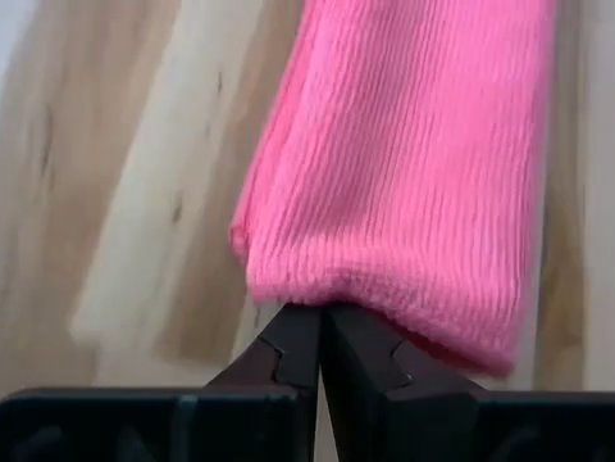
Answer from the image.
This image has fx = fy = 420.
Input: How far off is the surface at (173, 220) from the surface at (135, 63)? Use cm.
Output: about 5.3 centimetres
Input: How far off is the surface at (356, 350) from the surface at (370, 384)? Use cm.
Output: about 0.9 centimetres
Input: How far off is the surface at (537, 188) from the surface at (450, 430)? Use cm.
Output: about 10.6 centimetres
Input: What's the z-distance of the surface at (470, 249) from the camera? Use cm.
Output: about 10.6 centimetres
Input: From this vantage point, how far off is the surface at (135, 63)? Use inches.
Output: about 5.1 inches
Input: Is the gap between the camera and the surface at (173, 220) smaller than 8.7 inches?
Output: yes
